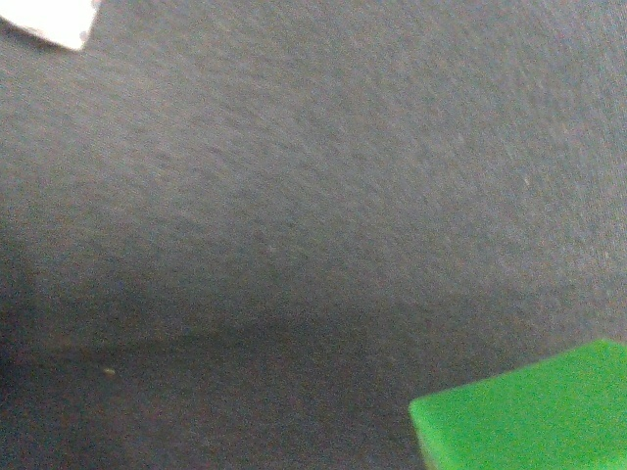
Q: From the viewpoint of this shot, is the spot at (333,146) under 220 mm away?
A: yes
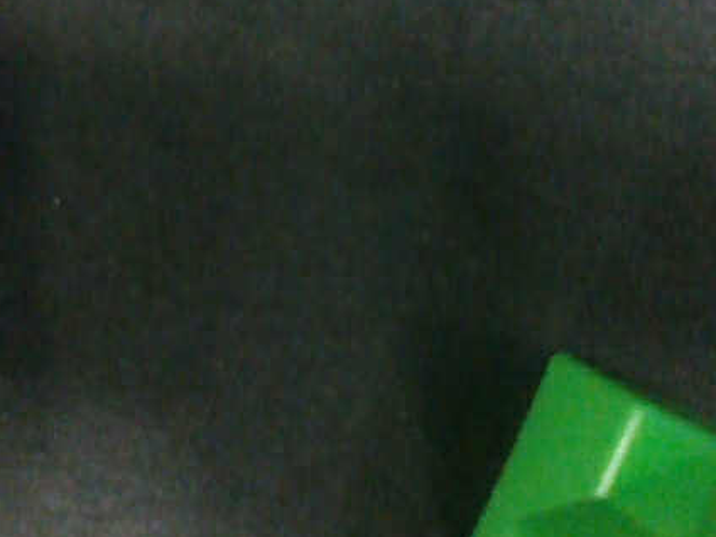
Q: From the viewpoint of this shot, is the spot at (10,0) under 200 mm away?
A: yes
